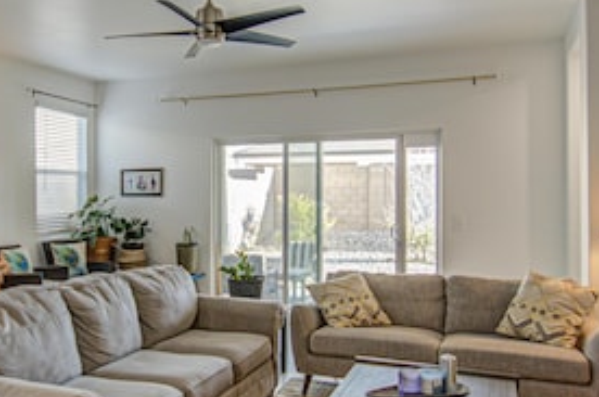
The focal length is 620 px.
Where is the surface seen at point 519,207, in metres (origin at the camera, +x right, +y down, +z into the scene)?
(1.92, 0.06, 5.89)

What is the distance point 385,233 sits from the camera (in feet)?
21.0

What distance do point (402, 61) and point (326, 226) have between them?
183 cm

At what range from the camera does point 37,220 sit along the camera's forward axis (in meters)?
6.25

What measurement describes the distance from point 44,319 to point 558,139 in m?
4.66

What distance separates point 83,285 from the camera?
11.3ft

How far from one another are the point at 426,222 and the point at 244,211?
77.6 inches

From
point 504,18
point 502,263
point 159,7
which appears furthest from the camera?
point 502,263

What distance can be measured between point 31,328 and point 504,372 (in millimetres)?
2713

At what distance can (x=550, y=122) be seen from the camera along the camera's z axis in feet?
19.1

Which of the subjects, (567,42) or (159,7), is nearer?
(159,7)

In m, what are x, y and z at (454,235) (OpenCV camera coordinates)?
(1.39, 0.32, 6.06)

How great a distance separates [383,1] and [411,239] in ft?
8.73

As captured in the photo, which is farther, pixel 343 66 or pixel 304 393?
pixel 343 66

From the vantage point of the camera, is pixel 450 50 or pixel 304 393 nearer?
pixel 304 393

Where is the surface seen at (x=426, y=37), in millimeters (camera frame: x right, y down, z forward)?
(1075, -1418, 5562)

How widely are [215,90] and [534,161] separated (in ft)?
10.7

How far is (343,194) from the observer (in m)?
6.55

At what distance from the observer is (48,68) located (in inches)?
247

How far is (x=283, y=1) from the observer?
4.24 meters

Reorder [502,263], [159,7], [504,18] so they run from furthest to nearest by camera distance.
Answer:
[502,263] > [504,18] > [159,7]

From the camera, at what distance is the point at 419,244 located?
628cm

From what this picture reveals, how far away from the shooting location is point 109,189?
7.21 meters
